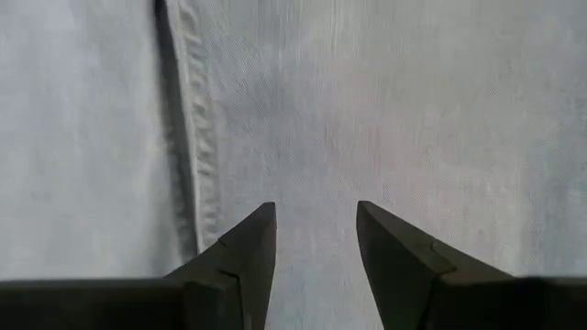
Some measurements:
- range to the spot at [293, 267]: 19.3 cm.
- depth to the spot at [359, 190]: 19.8 cm.
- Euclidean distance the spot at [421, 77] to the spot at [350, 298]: 15.7 cm.
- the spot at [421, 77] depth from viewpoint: 20.3 cm.
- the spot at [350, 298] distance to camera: 19.7 cm.
